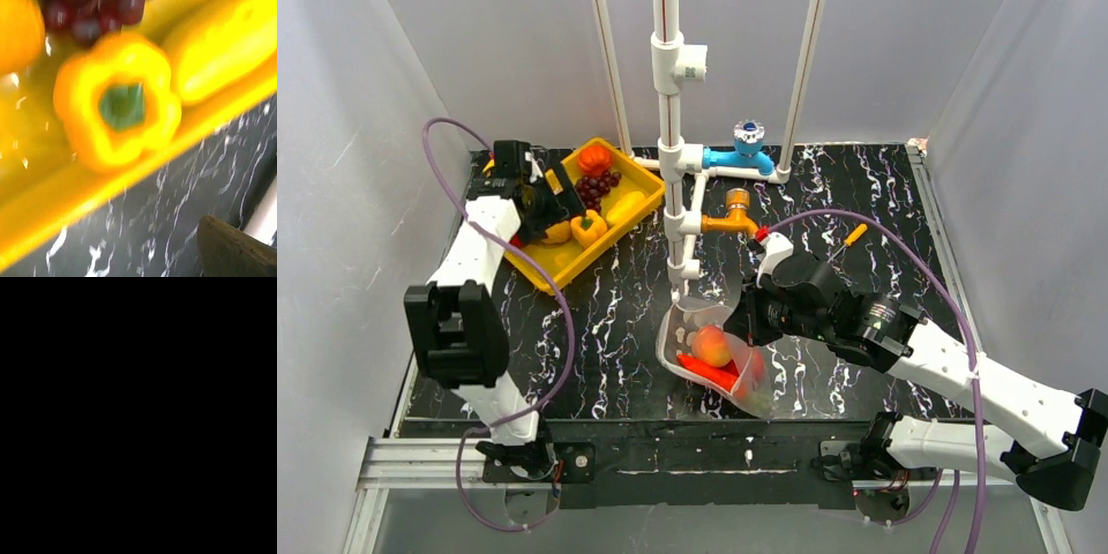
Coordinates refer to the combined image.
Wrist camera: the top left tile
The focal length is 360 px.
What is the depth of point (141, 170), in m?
0.233
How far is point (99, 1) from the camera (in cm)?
21.2
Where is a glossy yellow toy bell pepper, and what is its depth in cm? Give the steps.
Position in the image: (116, 100)
Edges: (64, 125), (170, 74)
Apparent size = sqrt((170 - 64)**2 + (125 - 74)**2) = 118 px
True size ~ 6.5 cm
Depth = focal length * true size / apparent size = 360 * 6.5 / 118 = 19.8 cm
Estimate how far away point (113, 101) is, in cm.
19.5
